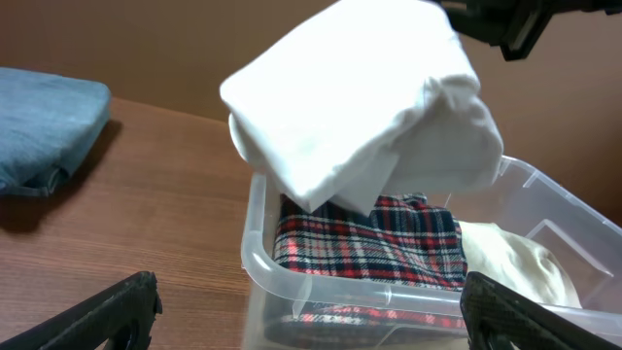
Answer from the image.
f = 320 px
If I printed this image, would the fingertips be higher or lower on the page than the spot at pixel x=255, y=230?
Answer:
Lower.
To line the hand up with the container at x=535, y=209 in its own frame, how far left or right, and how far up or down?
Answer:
Right 296 millimeters, down 152 millimeters.
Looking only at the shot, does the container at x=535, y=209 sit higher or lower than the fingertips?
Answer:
Higher.
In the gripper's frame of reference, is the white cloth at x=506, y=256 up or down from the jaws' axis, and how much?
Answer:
Down 162 millimeters.
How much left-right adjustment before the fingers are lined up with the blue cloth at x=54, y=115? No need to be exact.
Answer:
Left 303 millimeters.
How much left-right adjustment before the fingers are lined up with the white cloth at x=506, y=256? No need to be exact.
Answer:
Right 216 millimeters.
